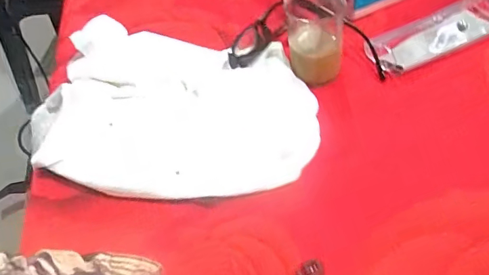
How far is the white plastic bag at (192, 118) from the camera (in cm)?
39.5
